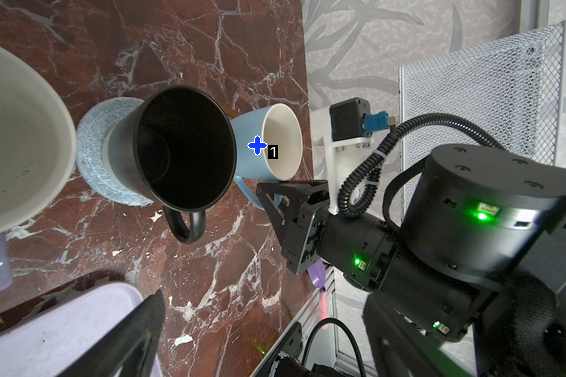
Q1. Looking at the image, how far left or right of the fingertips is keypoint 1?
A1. 6 mm left.

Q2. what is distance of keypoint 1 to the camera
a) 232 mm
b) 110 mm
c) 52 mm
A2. a) 232 mm

